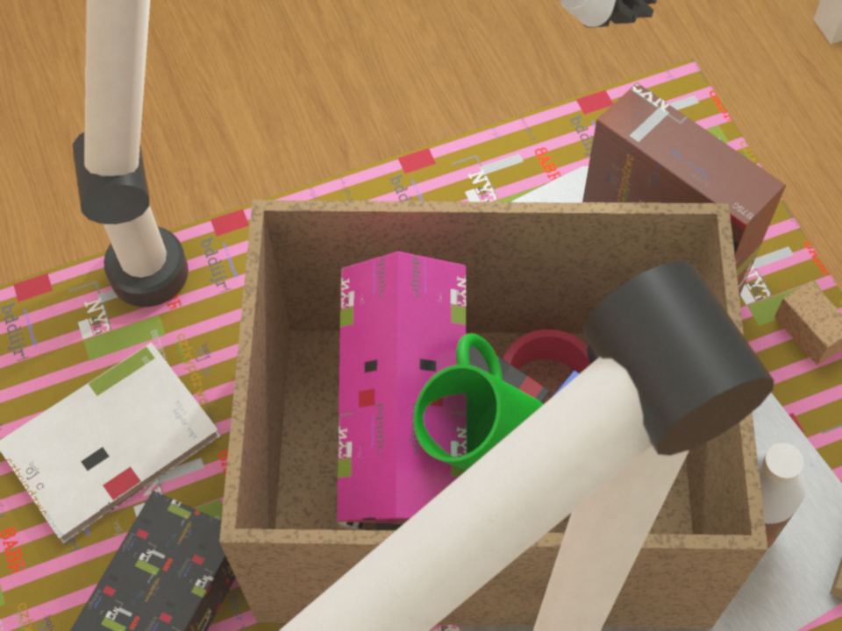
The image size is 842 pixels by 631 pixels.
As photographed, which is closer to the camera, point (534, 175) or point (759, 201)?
point (759, 201)

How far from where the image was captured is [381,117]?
2184 millimetres

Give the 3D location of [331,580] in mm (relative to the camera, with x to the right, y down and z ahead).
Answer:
(-71, 211, 1027)

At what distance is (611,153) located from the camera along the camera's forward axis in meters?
1.167

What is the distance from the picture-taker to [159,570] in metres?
1.099

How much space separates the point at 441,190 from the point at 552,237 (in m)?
0.266

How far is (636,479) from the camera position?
57.7cm

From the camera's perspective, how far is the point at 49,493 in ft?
3.884

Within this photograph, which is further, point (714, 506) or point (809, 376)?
point (809, 376)

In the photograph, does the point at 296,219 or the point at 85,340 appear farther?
the point at 85,340

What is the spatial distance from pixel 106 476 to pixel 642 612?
498 millimetres

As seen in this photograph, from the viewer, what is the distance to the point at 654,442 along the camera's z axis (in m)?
0.498

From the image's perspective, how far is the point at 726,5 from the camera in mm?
2292

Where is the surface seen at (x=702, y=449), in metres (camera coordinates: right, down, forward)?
(0.246, 0.117, 1.127)

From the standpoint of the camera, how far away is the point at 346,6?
2.302 metres

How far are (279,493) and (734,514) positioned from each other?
42.1 cm

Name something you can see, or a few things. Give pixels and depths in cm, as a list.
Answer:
- box (388, 380): 98.7 cm

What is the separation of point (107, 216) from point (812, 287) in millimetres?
669
